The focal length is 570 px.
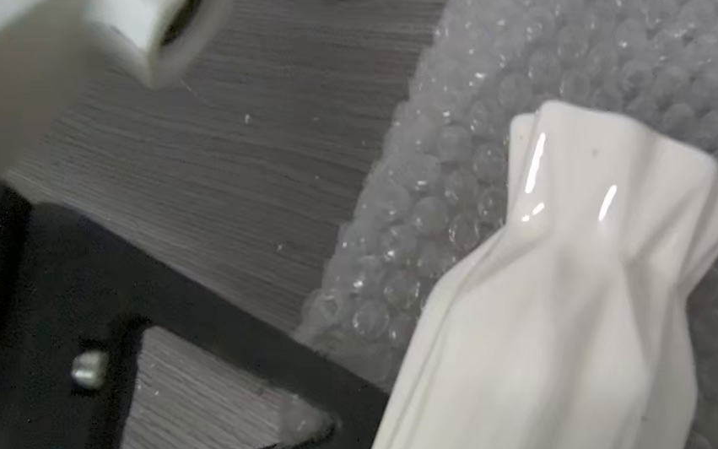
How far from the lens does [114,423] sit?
11.3 centimetres

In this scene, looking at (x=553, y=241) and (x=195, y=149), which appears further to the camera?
(x=195, y=149)

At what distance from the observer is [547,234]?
4.07 inches

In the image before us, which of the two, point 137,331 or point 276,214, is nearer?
point 137,331

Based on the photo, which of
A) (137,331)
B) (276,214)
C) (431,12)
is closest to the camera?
(137,331)

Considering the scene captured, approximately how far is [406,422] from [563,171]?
5.3 centimetres

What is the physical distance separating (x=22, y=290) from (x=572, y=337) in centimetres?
8.8

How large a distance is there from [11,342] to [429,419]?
0.215 ft

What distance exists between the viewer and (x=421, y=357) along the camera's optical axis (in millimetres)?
111

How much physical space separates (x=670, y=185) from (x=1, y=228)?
0.108 metres

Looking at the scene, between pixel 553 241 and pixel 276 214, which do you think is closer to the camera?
pixel 553 241

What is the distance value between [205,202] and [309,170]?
0.054m

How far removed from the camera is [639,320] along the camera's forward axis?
90 mm

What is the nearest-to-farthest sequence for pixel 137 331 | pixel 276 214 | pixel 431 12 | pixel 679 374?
pixel 679 374, pixel 137 331, pixel 431 12, pixel 276 214

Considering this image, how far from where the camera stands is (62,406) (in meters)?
0.106

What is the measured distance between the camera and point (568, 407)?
0.088m

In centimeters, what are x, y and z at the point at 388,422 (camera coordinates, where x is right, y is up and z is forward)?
(0.6, -3.7, 11.3)

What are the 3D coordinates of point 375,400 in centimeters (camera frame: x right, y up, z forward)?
(0.4, -3.9, 13.3)

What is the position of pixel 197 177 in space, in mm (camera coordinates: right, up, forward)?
(-61, 16, 261)

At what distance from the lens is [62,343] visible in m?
0.106

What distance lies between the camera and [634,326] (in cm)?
9.0

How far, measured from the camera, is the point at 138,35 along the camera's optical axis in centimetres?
13.5

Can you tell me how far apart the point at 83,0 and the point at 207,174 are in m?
0.126
